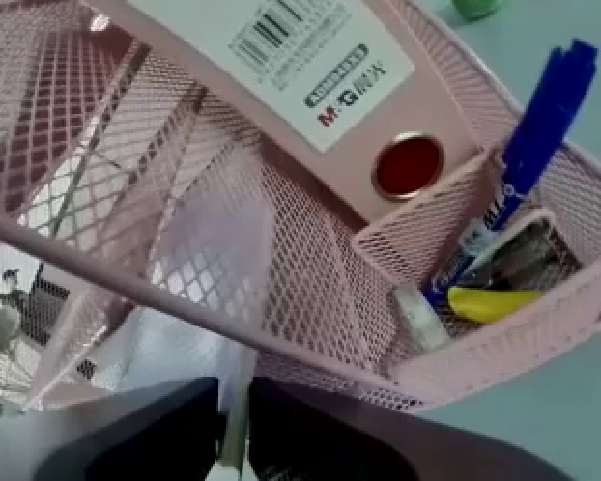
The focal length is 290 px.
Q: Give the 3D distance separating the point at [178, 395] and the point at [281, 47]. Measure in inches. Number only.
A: 4.3
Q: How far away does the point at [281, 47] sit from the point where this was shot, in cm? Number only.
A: 7.5
